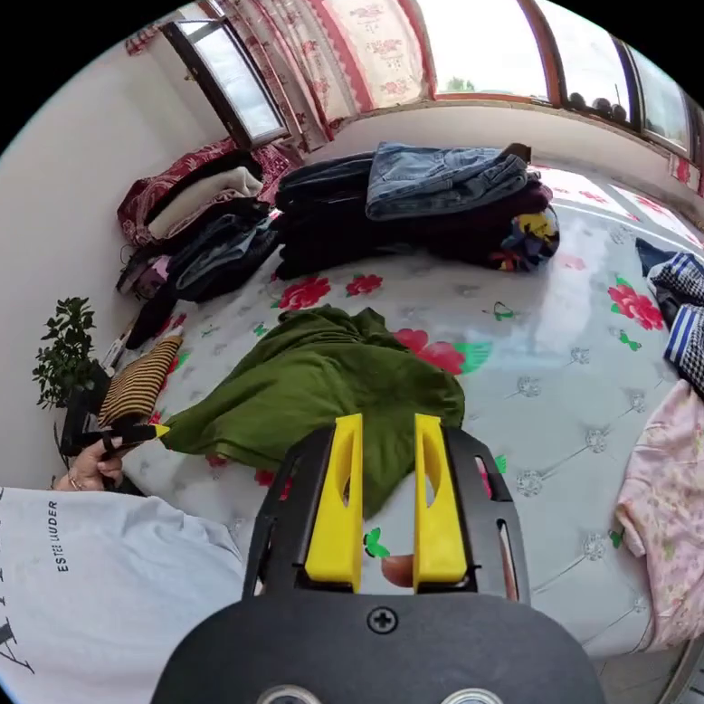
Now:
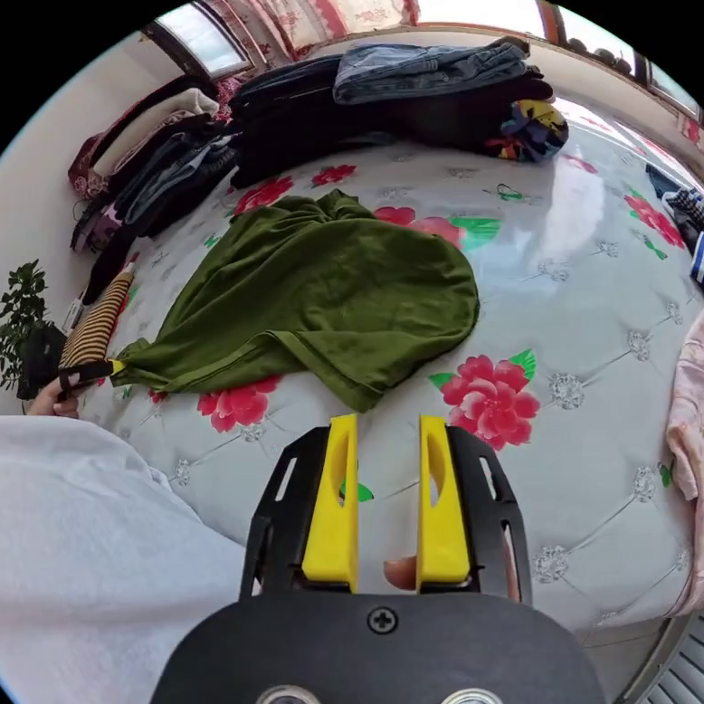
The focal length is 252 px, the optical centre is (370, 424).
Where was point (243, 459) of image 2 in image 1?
hidden
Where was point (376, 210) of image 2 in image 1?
[398, 332]
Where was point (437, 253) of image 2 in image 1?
[441, 382]
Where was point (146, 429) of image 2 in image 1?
[200, 489]
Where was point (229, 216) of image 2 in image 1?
[276, 309]
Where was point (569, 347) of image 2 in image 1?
[534, 450]
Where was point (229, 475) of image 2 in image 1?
hidden
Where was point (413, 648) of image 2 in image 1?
on the gripper
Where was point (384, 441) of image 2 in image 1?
[399, 518]
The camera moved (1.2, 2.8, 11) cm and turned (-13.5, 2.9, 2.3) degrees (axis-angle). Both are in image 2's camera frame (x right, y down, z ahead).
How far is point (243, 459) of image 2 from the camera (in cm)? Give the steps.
Match in image 1: hidden, so can't triangulate
Depth by eye: about 24.2 cm
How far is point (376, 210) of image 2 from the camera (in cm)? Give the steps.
Match in image 1: (398, 332)
Lens distortion: too large to triangulate
Depth by eye: about 27.2 cm
